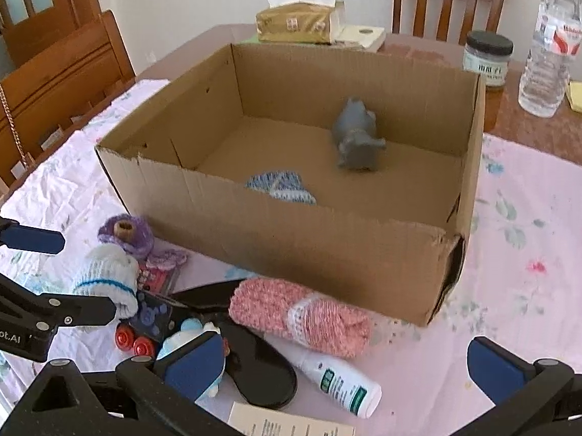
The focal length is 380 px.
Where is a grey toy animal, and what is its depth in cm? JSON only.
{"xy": [353, 131], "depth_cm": 35.7}
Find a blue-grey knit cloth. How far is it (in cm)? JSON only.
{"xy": [282, 184], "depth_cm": 31.2}
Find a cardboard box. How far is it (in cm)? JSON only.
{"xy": [381, 244], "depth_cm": 20.9}
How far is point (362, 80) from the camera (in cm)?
36.1
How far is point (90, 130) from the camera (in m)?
0.457
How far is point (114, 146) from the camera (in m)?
0.271
